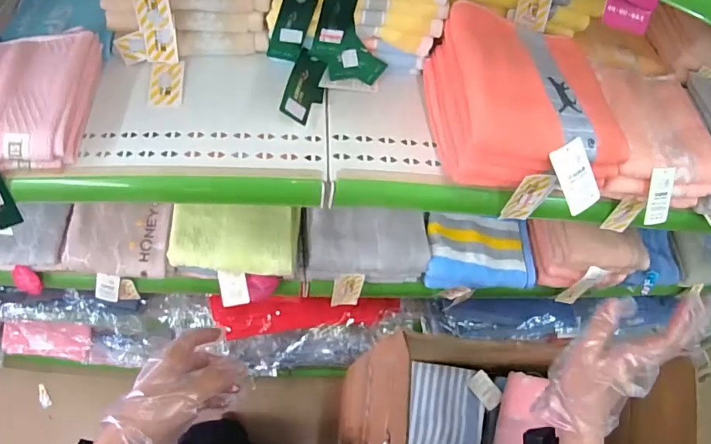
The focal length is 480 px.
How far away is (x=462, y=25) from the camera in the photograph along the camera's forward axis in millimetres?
437

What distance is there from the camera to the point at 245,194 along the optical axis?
47.3 cm

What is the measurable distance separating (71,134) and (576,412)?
21.67 inches

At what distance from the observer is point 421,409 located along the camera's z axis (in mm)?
836

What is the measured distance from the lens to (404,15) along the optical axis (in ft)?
1.53

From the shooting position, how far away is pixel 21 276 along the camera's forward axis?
2.102 feet

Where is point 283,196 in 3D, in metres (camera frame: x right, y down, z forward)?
(-0.072, -0.026, 0.477)

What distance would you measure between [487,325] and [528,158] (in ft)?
2.15

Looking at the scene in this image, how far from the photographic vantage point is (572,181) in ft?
1.40

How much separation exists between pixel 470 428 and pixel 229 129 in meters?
0.65

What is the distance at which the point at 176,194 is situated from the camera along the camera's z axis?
464 mm

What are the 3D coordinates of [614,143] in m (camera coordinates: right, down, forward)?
(0.267, -0.084, 0.439)

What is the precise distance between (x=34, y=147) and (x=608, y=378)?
0.57 m

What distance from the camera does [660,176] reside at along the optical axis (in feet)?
1.52

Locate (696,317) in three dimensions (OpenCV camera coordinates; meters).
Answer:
(0.288, 0.075, 0.321)

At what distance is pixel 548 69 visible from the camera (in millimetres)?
462
